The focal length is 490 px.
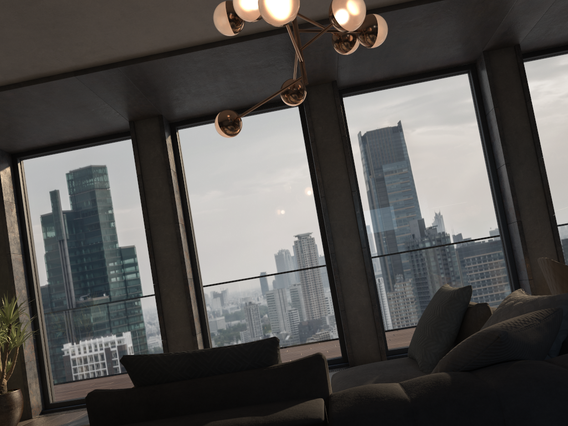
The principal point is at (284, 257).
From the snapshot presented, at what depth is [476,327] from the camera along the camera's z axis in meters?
2.37

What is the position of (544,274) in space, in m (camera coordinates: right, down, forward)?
(1.79, 0.11, 3.37)

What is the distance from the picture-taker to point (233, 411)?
1432mm

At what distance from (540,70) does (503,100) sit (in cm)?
70

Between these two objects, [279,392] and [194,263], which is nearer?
[279,392]

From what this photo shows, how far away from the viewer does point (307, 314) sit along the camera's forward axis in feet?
17.7

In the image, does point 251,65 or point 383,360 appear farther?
point 383,360

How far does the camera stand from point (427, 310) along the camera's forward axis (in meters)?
2.73

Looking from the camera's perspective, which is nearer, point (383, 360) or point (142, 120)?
point (383, 360)

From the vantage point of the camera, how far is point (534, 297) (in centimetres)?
190

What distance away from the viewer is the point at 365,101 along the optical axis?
545 centimetres

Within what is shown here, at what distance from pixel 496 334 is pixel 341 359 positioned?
4.03 meters

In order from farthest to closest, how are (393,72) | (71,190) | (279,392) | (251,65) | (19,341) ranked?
(71,190)
(393,72)
(19,341)
(251,65)
(279,392)

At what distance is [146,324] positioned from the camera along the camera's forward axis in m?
5.52

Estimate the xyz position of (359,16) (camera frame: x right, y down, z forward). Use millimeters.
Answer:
(381, -1214, 2462)

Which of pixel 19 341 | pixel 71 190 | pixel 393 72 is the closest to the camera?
pixel 19 341

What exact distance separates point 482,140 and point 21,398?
5.46 metres

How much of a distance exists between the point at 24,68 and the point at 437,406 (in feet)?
13.9

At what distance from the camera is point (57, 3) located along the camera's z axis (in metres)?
3.29

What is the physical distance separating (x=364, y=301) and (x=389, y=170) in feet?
4.88

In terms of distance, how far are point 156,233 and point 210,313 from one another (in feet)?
3.50

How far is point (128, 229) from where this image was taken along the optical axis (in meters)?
5.60

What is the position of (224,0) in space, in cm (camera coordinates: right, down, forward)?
(-43, -187, 356)
